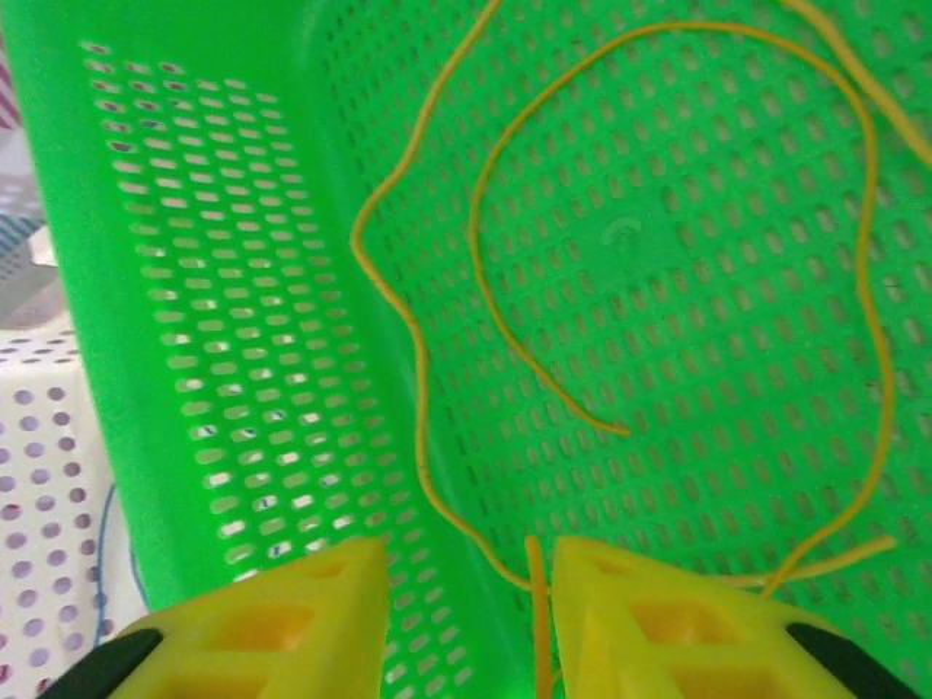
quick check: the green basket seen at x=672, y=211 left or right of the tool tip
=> right
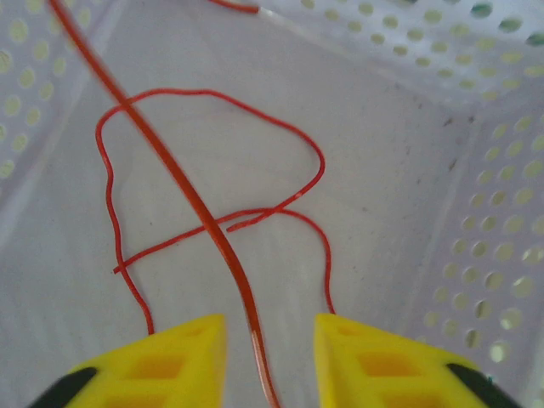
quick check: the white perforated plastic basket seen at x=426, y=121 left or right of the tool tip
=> right
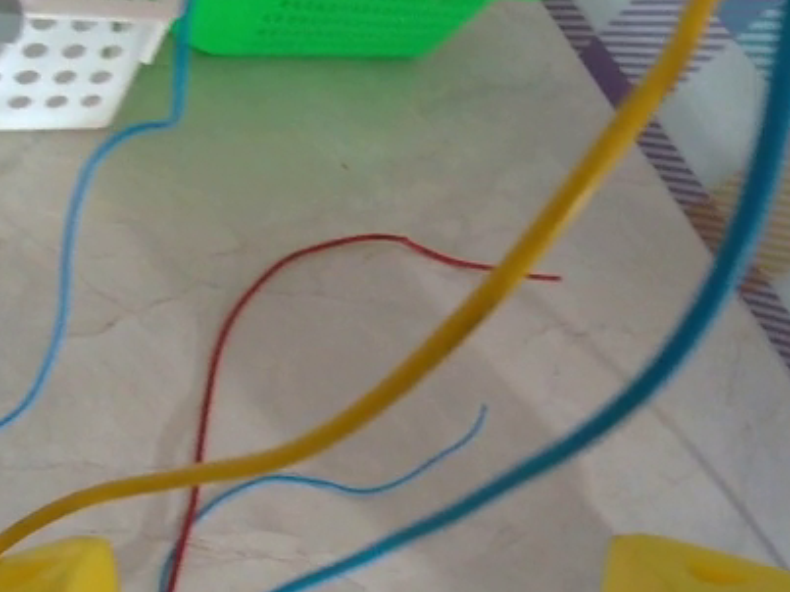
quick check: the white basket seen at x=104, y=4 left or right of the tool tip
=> left
